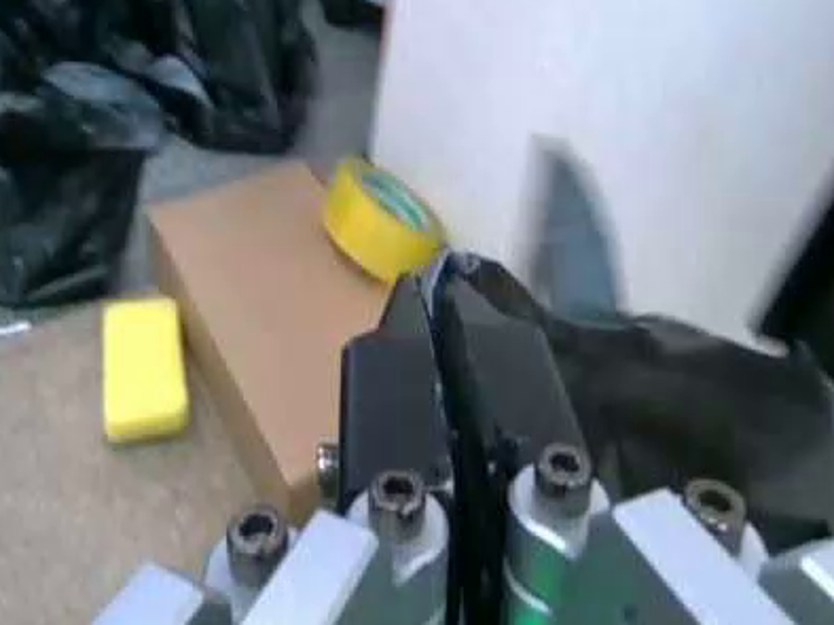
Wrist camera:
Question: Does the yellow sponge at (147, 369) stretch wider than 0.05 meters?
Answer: Yes

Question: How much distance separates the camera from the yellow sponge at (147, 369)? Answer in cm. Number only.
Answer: 56.4

